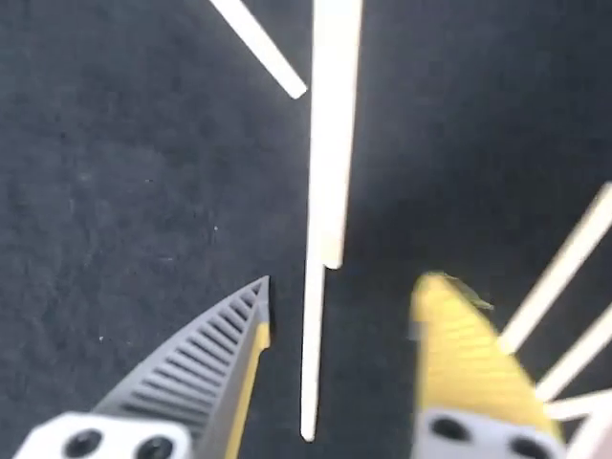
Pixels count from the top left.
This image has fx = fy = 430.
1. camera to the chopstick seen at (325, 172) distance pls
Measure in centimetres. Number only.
13.6
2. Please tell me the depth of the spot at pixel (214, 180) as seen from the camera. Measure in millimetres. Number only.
137
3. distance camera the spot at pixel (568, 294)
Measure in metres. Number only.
0.152
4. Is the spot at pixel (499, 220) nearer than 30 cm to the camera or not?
yep
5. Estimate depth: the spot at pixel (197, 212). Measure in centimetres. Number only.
14.1
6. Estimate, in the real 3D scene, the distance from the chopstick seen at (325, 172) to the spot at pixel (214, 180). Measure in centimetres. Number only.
3.5
